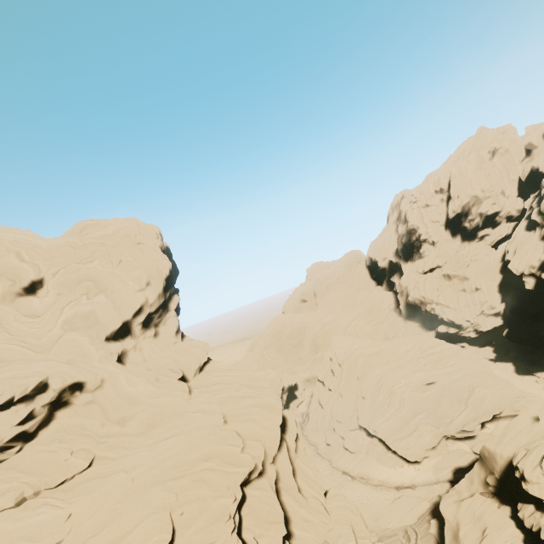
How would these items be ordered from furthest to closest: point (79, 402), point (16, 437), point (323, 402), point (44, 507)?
1. point (323, 402)
2. point (79, 402)
3. point (16, 437)
4. point (44, 507)

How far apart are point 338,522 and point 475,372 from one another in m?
32.0

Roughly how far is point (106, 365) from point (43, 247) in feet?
53.3

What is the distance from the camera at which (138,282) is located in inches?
1149

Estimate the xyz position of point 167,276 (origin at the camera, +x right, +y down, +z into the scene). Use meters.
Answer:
(-12.38, 0.56, 32.34)

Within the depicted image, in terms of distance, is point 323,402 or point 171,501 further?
point 323,402

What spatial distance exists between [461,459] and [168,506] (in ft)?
121

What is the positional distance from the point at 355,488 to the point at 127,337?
1332 inches

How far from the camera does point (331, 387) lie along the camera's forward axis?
50.4m

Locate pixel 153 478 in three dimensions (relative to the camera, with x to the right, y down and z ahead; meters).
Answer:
(-8.41, 14.61, 19.28)

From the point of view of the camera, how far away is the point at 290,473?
81.3 feet

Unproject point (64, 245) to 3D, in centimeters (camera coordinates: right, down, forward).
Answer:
(-2295, -296, 3003)

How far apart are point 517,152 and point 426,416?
65.1 m

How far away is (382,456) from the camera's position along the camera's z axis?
120ft

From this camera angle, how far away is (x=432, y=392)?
132 feet

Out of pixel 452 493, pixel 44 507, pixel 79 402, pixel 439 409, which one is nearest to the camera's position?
pixel 44 507

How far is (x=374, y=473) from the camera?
35.8 metres

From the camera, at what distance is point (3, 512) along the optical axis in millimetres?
17234

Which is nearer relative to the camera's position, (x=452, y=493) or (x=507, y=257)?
(x=452, y=493)

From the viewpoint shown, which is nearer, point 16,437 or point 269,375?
point 16,437

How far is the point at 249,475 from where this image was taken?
829 inches

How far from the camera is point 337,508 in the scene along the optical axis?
25891 millimetres

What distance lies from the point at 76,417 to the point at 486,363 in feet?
186
